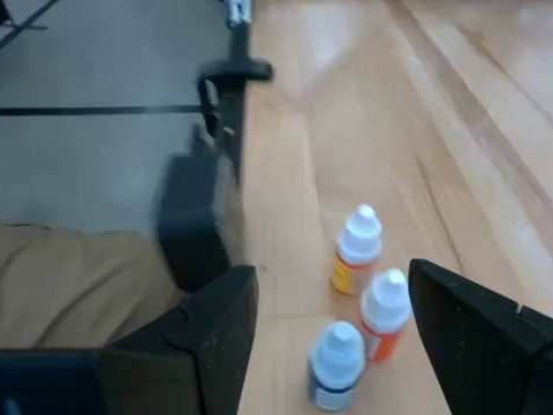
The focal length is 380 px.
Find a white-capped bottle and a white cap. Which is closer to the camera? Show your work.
White-capped bottle: at (360, 240), depth: about 14.9 cm
White cap: at (336, 357), depth: about 11.3 cm
Compare the depths: 11.3 < 14.9
Closer: white cap
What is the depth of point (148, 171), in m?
1.398
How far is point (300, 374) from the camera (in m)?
0.150
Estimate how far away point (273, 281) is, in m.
0.178
